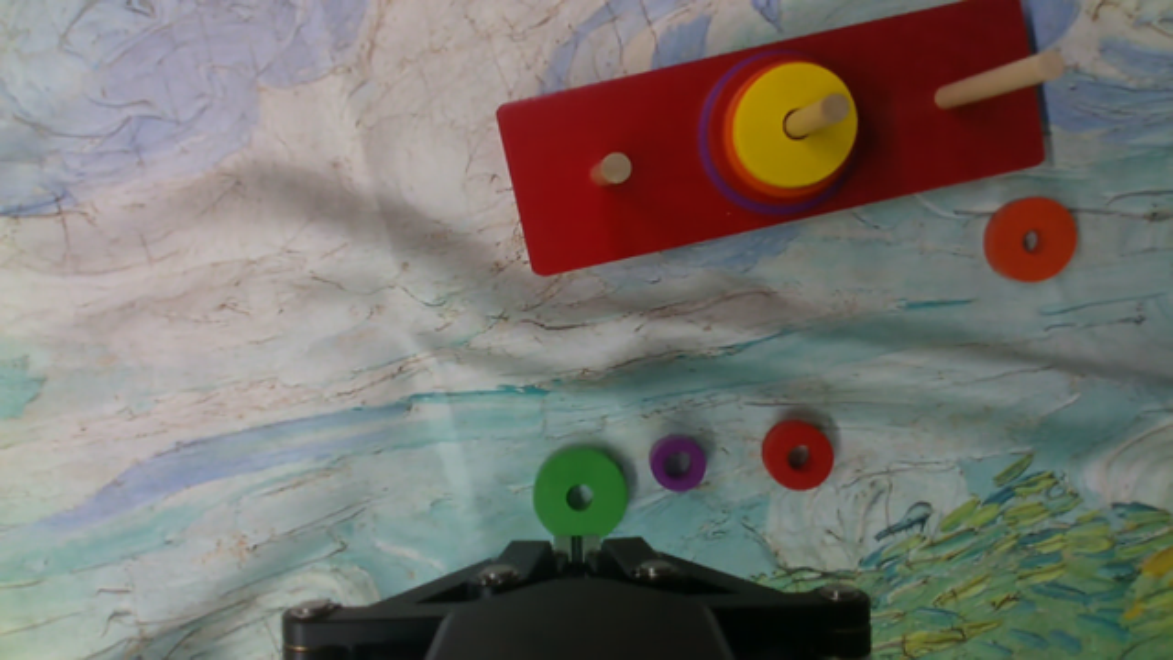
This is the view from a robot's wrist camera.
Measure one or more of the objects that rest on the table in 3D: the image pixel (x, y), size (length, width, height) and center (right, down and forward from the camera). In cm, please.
1. red ring: [715, 131]; [4.6, 3.5, 2.9]; [5.8, -6.3, 27.3] cm

